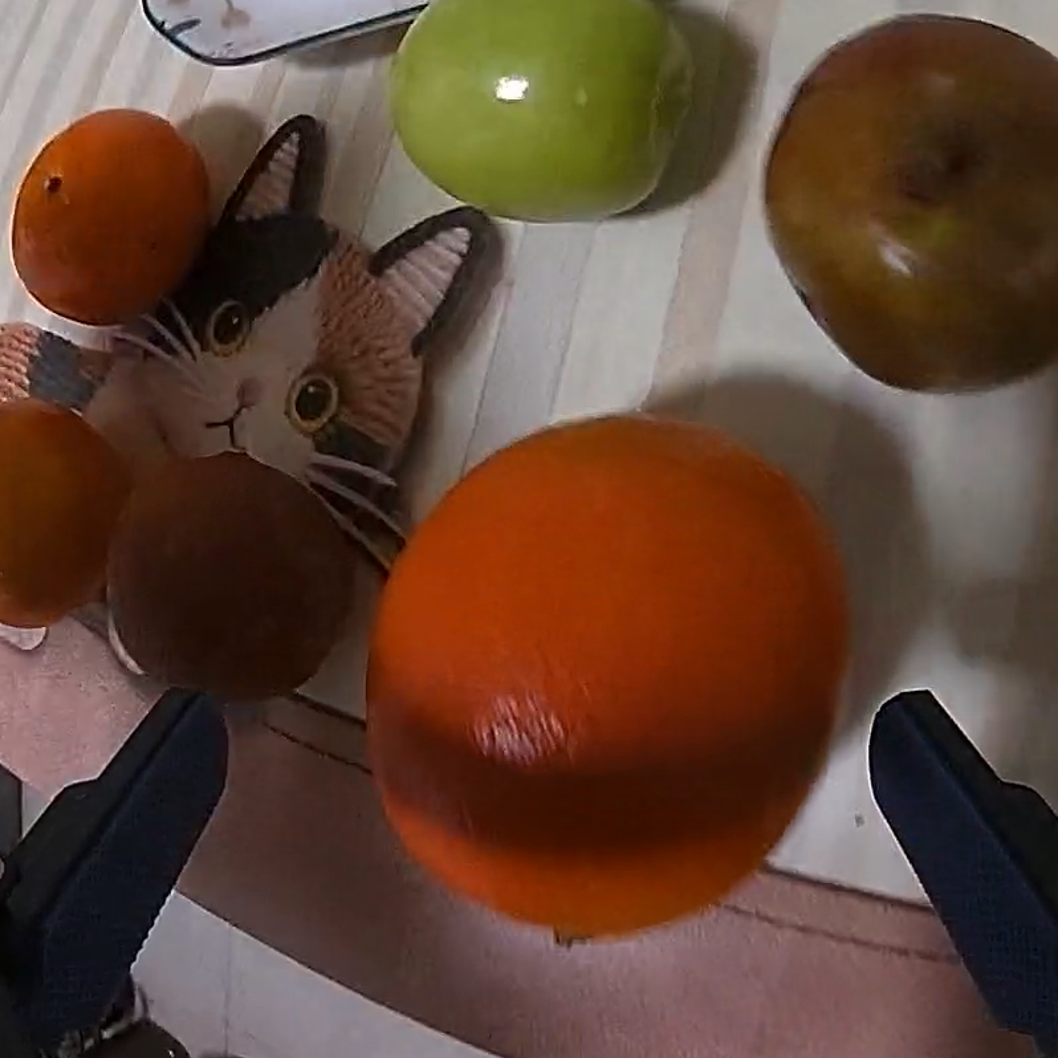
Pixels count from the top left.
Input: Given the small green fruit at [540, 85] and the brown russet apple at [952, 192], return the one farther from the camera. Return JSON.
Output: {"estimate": "small green fruit"}
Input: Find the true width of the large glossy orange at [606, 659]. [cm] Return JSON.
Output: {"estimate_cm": 6.5}
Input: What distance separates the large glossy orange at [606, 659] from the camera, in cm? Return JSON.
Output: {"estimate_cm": 9.6}
